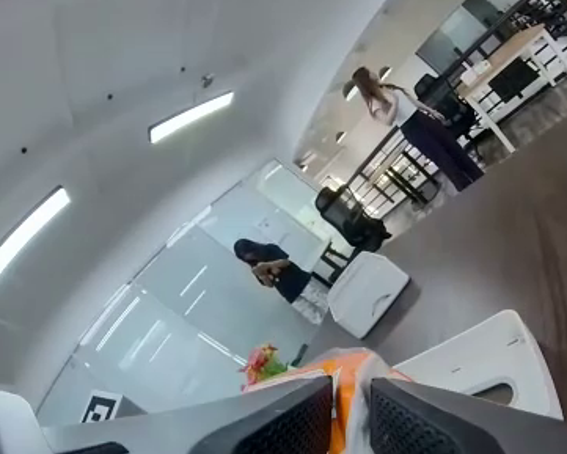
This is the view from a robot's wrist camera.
1. What's the z-distance of the white container at x=493, y=360 from the camera? (in m)
0.15 m
2. Now find how far the spot at x=201, y=146 is from the spot at x=222, y=227. (in m)
1.27 m
